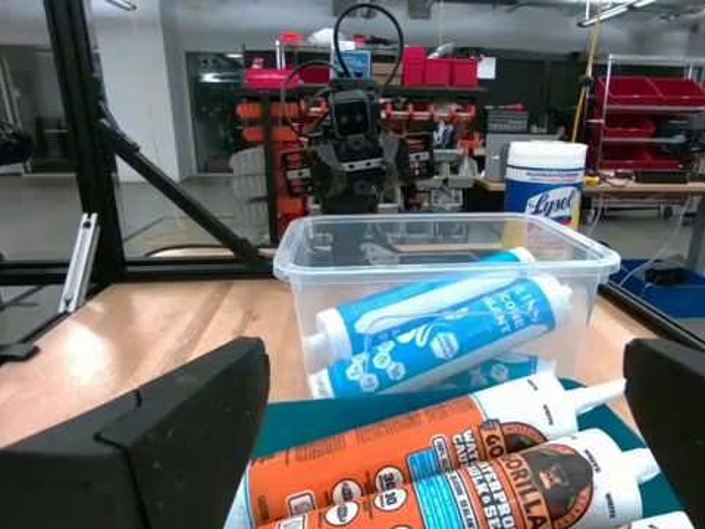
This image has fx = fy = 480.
estimated depth of the spot at pixel (442,244)	51 cm.
estimated depth of the spot at pixel (356,94)	56 cm.
estimated depth of the spot at pixel (702,478)	7 cm.
estimated depth of the spot at pixel (347,257)	51 cm.
